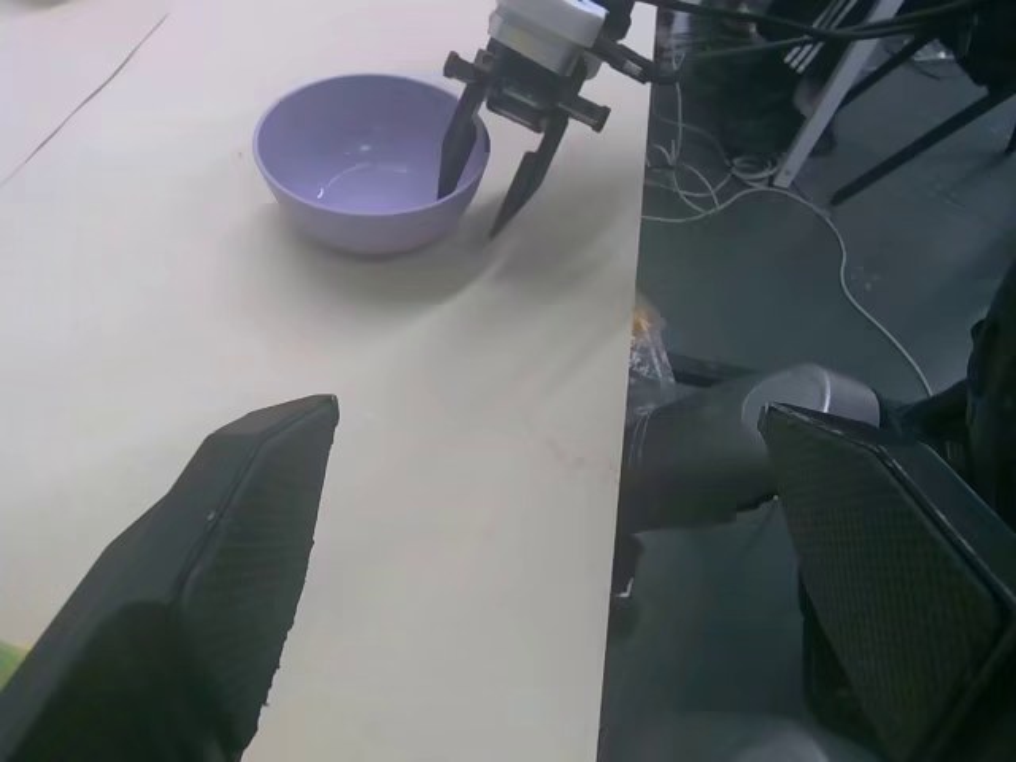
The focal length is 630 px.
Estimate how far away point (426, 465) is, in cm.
28.7
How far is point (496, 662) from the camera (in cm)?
24.3
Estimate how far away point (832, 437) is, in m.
0.08
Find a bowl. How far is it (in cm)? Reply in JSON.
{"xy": [346, 150], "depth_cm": 38.0}
